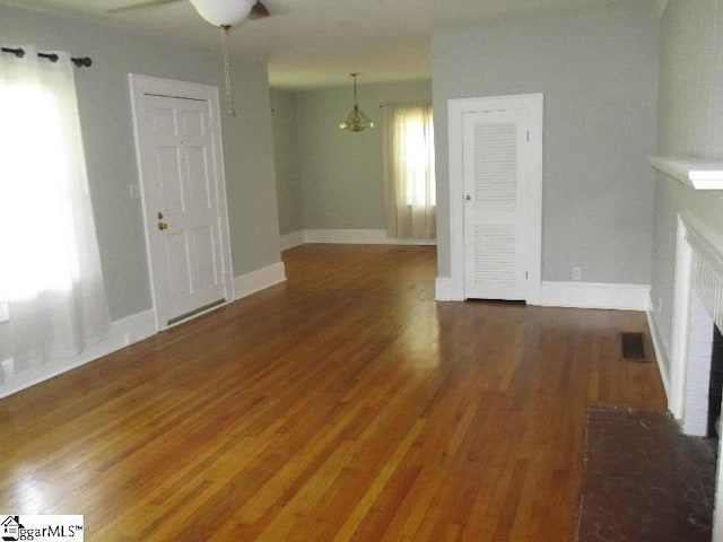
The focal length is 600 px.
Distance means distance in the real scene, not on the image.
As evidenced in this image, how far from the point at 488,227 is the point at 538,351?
162cm

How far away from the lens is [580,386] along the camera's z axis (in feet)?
11.8

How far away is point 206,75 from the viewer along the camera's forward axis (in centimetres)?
579

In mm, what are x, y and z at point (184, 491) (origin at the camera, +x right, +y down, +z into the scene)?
(-776, 970, 2621)

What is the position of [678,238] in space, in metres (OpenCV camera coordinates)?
(1.61, -0.16, 3.03)

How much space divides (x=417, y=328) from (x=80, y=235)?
266cm

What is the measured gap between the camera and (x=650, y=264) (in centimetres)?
506

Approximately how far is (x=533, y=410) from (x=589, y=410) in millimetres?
291

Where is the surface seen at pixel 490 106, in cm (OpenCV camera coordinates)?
(115, -147, 532)

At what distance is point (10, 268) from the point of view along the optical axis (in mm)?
3807

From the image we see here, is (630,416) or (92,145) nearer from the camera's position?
(630,416)

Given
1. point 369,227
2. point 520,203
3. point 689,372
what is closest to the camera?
point 689,372

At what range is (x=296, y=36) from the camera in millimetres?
5348

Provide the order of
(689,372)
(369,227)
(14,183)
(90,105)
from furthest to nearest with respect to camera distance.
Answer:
(369,227) → (90,105) → (14,183) → (689,372)

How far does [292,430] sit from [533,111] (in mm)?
3557

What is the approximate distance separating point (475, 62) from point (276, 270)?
3.24 metres

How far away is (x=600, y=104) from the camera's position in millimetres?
5008

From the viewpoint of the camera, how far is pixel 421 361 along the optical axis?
13.6 ft

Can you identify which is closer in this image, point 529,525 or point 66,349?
point 529,525

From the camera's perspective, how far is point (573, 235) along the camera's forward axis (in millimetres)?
5273

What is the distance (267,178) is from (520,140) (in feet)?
9.76

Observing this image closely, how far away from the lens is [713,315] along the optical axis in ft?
7.12

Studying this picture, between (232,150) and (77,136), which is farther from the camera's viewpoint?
(232,150)
